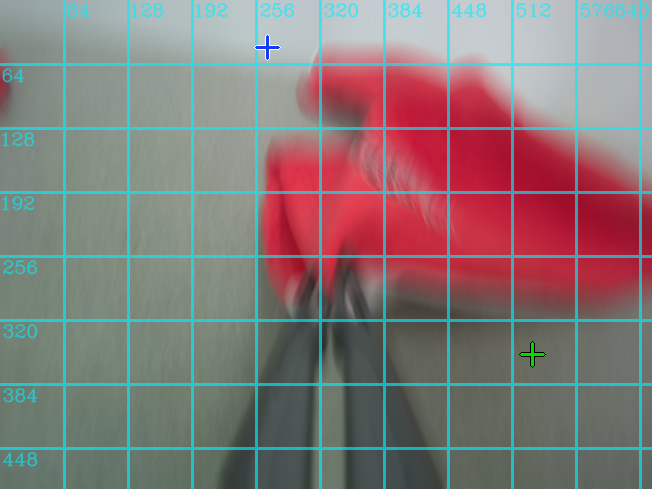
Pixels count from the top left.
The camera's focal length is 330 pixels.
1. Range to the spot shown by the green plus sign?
about 16.4 cm
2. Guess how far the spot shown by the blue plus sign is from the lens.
about 50.2 cm
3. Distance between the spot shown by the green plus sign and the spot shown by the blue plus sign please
about 53.2 cm
